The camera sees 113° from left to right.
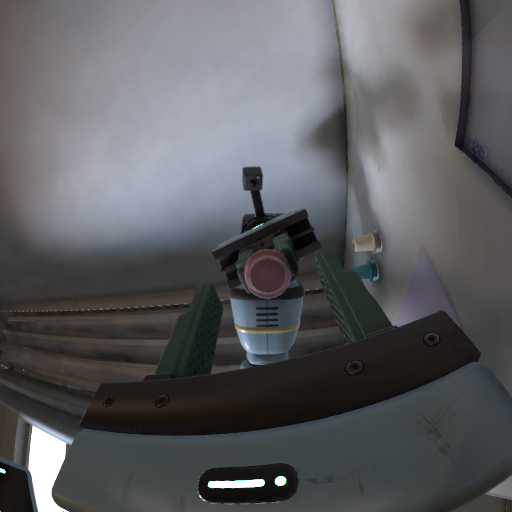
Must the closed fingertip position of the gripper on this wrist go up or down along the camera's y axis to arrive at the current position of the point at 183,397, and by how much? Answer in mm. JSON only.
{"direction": "down", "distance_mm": 21}

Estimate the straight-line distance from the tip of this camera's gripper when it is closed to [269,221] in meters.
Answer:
0.16

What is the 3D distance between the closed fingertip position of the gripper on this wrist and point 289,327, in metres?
0.23

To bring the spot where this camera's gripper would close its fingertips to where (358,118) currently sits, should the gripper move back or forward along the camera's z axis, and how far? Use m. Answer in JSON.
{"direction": "forward", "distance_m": 0.162}

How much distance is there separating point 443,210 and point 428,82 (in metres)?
0.10

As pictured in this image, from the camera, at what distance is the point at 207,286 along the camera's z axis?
0.15 meters

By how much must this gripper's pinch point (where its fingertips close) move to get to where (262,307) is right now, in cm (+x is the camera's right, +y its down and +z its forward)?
(0.3, 5.6, 20.4)

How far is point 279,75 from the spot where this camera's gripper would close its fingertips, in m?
0.34

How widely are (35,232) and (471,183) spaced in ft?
3.02

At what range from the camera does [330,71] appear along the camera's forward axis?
315mm

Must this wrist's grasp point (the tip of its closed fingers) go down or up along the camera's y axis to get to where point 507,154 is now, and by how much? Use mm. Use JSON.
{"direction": "up", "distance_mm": 66}

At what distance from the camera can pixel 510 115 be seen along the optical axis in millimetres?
66

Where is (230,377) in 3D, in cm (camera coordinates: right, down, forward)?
(-0.7, 3.2, 6.2)

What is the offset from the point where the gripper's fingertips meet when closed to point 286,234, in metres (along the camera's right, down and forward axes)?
(0.024, -0.037, 0.105)

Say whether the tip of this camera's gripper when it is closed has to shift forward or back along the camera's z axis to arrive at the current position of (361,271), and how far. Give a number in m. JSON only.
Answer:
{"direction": "forward", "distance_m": 0.214}

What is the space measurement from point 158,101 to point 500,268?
0.47m

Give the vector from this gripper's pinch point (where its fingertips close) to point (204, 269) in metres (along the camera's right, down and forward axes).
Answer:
(-0.151, 0.022, 0.565)

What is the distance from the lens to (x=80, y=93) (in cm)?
31.4

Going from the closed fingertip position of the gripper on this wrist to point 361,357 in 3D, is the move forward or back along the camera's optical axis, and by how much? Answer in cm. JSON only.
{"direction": "back", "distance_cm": 9.7}

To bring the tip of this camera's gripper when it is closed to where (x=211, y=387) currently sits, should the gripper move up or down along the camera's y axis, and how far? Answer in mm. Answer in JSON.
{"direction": "down", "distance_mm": 18}
